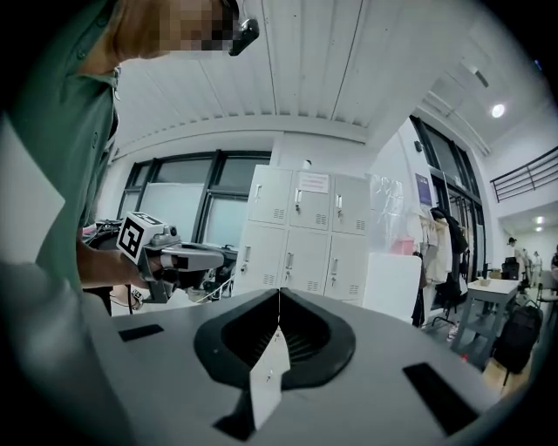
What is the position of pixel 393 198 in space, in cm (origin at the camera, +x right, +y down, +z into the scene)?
(101.3, -22.3, 94.4)

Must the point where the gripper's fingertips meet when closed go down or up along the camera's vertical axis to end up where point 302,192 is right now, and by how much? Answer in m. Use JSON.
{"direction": "up", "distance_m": 0.276}

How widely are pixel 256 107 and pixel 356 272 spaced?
2.046 meters

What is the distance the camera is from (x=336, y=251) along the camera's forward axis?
0.812 m

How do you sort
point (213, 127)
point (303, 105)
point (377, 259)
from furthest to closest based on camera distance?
point (213, 127) → point (303, 105) → point (377, 259)

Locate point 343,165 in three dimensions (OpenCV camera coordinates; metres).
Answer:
(0.740, -0.681, 1.377)

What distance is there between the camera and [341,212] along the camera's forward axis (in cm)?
85.9

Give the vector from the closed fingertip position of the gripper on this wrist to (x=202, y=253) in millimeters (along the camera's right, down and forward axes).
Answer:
(-118, -3, 86)

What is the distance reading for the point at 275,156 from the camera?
4.768ft

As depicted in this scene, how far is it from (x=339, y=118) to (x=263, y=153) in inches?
45.47

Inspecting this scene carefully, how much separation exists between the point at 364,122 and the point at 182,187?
2885mm

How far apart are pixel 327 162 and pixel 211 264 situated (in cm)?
157.6

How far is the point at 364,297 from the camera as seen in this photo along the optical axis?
71.7cm

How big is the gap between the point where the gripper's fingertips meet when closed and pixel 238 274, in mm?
846

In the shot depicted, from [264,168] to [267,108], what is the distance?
108.4 cm

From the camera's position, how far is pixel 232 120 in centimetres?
151.0

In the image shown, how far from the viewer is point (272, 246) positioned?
0.866m

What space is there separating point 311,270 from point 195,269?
744mm

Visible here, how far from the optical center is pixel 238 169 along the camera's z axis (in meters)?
1.851

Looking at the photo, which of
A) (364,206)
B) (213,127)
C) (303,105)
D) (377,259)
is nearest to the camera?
(377,259)

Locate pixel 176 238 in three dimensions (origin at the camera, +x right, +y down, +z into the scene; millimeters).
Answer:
(-199, 29, 215)

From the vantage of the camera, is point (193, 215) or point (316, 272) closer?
point (316, 272)

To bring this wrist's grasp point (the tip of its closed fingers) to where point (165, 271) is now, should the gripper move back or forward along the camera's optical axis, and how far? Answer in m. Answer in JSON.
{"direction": "forward", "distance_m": 0.065}

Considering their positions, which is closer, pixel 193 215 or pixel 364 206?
pixel 364 206

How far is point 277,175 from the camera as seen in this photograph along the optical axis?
3.172 ft

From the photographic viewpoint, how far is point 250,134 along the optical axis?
1542 millimetres

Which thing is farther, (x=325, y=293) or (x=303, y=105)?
(x=303, y=105)
